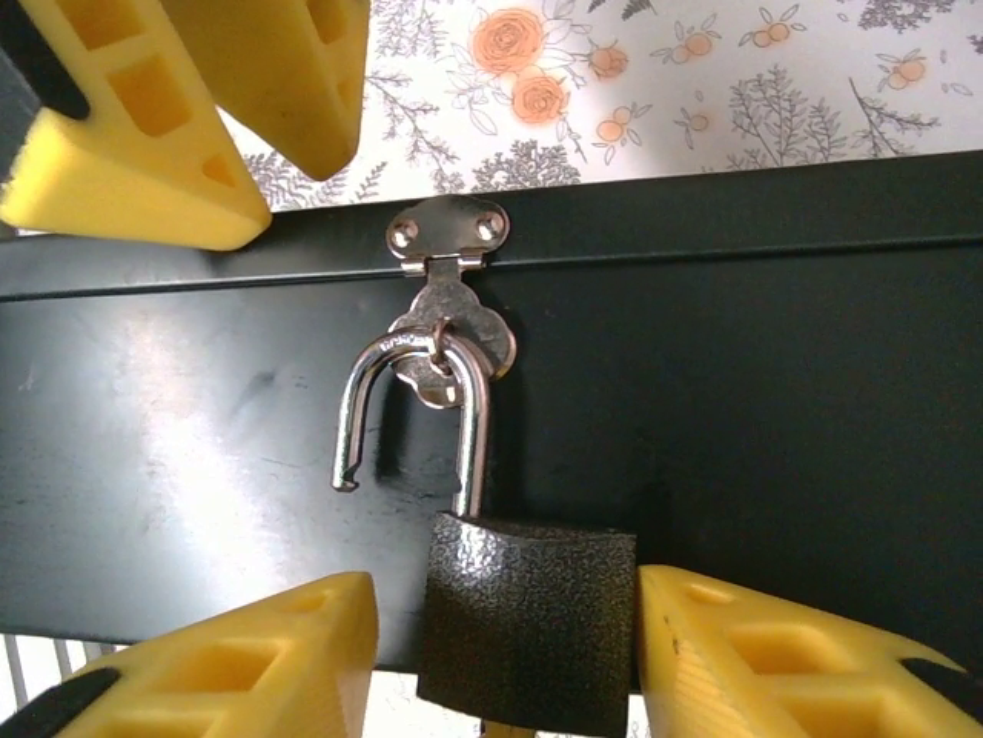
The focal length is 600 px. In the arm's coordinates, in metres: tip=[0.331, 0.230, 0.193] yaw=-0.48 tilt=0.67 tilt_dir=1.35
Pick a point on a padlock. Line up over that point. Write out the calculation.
Padlock: at (530, 623)
Where the gripper would land: (503, 597)
Error right in the picture ≈ 0.006 m
Error up in the picture ≈ -0.001 m
Picture right, in the arm's axes = (cos(yaw), sin(yaw)) = (cos(-0.48), sin(-0.48)) = (0.887, -0.462)
Picture up, in the arm's axes = (-sin(yaw), cos(yaw)) = (0.462, 0.887)
Move = error right × picture right + error up × picture up = 0.006 × (0.887, -0.462) + (-0.001) × (0.462, 0.887) = (0.005, -0.004) m
Target = tip + move = (0.331, 0.230) + (0.005, -0.004) = (0.336, 0.226) m
Distance to move = √(0.005² + (-0.004)²) = 0.006 m
Already lined up (within 0.02 m)? 0.006 < 0.02, so yes
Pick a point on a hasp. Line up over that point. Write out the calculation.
Hasp: at (449, 229)
Where the gripper would land: (503, 597)
Error right in the picture ≈ -0.008 m
Error up in the picture ≈ 0.062 m
Picture right, in the arm's axes = (cos(yaw), sin(yaw)) = (cos(-0.48), sin(-0.48)) = (0.887, -0.462)
Picture up, in the arm's axes = (-sin(yaw), cos(yaw)) = (0.462, 0.887)
Move = error right × picture right + error up × picture up = -0.008 × (0.887, -0.462) + 0.062 × (0.462, 0.887) = (0.022, 0.059) m
Target = tip + move = (0.331, 0.230) + (0.022, 0.059) = (0.353, 0.289) m
Distance to move = √(0.022² + 0.059²) = 0.063 m
Already lined up (within 0.02 m)? 0.063 ≥ 0.02, so no
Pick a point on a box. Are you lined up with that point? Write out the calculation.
Box: at (768, 385)
Where the gripper would land: (503, 597)
Error right in the picture ≈ 0.043 m
Error up in the picture ≈ 0.032 m
Picture right, in the arm's axes = (cos(yaw), sin(yaw)) = (cos(-0.48), sin(-0.48)) = (0.887, -0.462)
Picture up, in the arm's axes = (-sin(yaw), cos(yaw)) = (0.462, 0.887)
Move = error right × picture right + error up × picture up = 0.043 × (0.887, -0.462) + 0.032 × (0.462, 0.887) = (0.053, 0.009) m
Target = tip + move = (0.331, 0.230) + (0.053, 0.009) = (0.384, 0.239) m
Distance to move = √(0.053² + 0.009²) = 0.054 m
Lined up (within 0.02 m)? 0.054 ≥ 0.02, so no
